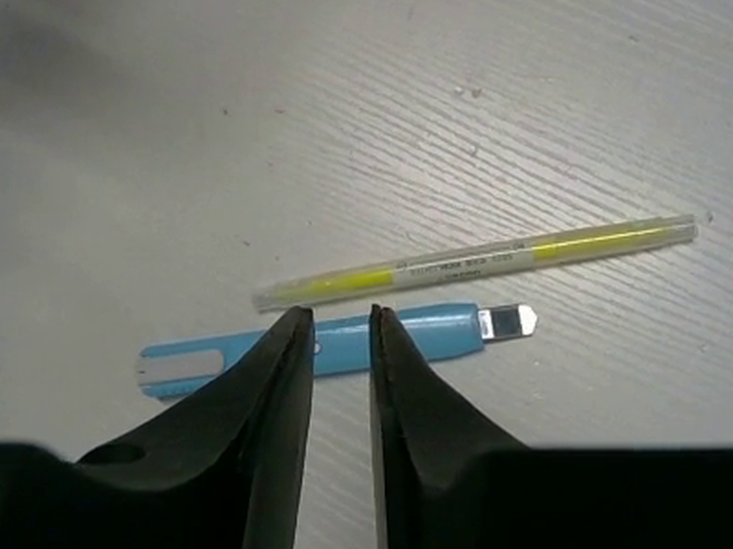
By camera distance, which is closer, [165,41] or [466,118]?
[466,118]

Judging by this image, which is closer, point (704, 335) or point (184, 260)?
point (704, 335)

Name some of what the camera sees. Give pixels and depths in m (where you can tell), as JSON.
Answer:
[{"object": "yellow pen", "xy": [481, 264], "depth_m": 0.244}, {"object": "light-blue marker", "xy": [416, 333]}]

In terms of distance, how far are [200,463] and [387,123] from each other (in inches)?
8.17

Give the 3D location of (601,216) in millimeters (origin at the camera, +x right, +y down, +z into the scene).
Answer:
(79, -20, 241)

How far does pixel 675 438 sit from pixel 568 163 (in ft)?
0.32

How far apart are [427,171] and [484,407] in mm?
85

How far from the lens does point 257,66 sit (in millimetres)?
279

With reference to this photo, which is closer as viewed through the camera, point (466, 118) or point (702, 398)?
point (702, 398)

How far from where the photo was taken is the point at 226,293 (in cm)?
26.9

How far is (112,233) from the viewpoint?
0.28m

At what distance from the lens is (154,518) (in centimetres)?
4.5

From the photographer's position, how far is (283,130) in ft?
0.90

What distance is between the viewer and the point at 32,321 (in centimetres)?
28.7

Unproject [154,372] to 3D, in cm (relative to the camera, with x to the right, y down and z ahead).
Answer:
(-7.6, 3.5, 26.0)

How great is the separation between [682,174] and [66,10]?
258 mm

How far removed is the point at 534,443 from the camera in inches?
9.31

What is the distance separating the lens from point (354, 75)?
26.9cm
